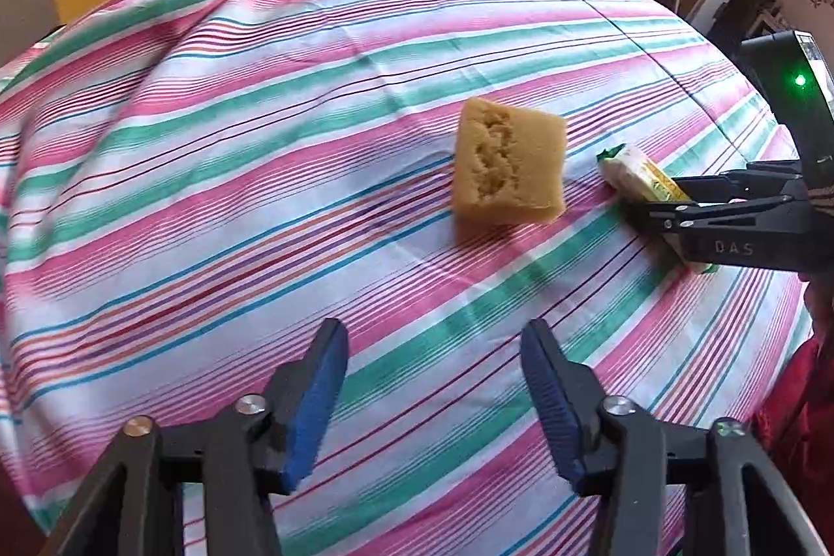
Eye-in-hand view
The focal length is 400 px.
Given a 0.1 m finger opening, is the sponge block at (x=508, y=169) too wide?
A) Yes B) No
B

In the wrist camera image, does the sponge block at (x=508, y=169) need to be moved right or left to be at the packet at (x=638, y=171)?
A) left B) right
B

